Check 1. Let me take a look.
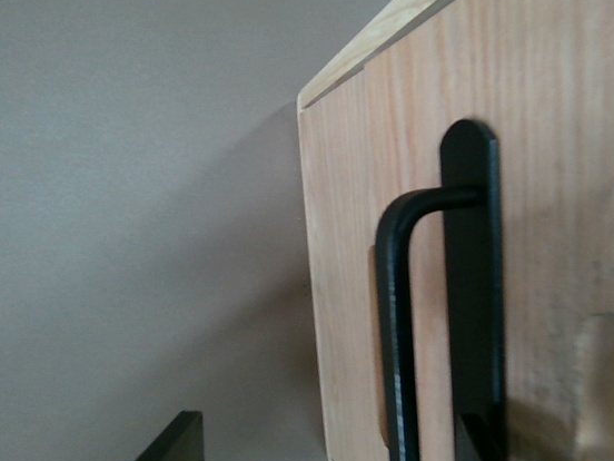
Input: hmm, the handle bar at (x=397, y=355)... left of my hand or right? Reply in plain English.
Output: I'm going with right.
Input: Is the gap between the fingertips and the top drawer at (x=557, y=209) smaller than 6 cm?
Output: No
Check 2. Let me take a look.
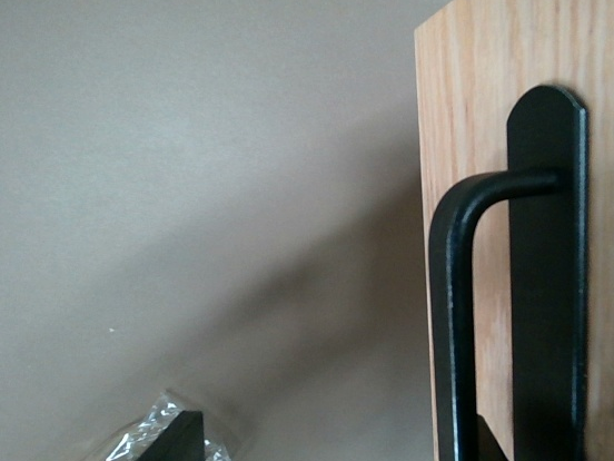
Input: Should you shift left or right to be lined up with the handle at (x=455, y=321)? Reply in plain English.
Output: That's right.
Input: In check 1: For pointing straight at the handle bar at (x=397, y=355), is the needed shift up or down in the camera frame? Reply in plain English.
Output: Go up to aim at the handle bar at (x=397, y=355).
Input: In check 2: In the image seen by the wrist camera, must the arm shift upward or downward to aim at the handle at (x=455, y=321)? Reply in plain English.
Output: Go up to aim at the handle at (x=455, y=321).
